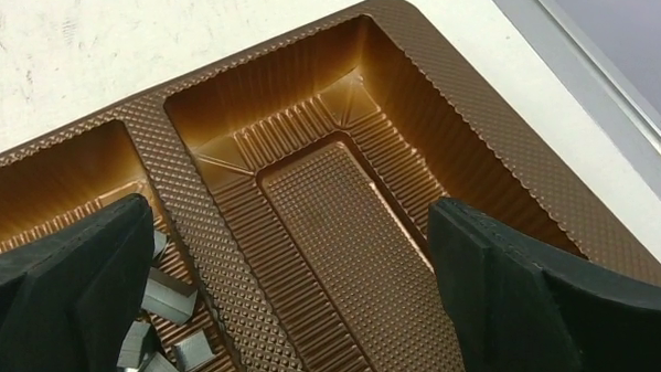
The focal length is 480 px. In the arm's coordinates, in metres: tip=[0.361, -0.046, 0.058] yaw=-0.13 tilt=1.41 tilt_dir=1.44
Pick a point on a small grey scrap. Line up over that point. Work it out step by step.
Small grey scrap: at (169, 296)
Spot straight below the gripper: (289, 258)
Offset right in the image ~ -0.044 m
Offset up in the image ~ -0.018 m
Image right, in the arm's axes = (cos(yaw), sin(yaw)) = (cos(-0.13), sin(-0.13)) = (0.992, -0.130)
Image up, in the arm's axes = (-sin(yaw), cos(yaw)) = (0.130, 0.992)
Move = offset right * image right + offset up * image up = -0.044 * (0.992, -0.130) + (-0.018) * (0.130, 0.992) = (-0.046, -0.012) m
Goal = tip + move = (0.361, -0.046) + (-0.046, -0.012) = (0.315, -0.058) m
Distance to move = sqrt((-0.046)**2 + (-0.012)**2) = 0.048 m
Already lined up (within 0.02 m)? 0.048 >= 0.02, so no
